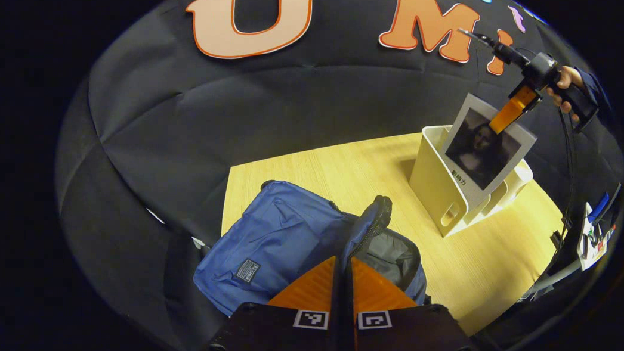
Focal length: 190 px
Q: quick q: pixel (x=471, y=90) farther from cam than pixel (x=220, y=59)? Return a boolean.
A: true
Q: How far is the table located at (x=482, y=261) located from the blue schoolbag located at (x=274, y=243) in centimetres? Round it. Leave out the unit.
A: 51
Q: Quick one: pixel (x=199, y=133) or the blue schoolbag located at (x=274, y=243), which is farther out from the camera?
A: pixel (x=199, y=133)
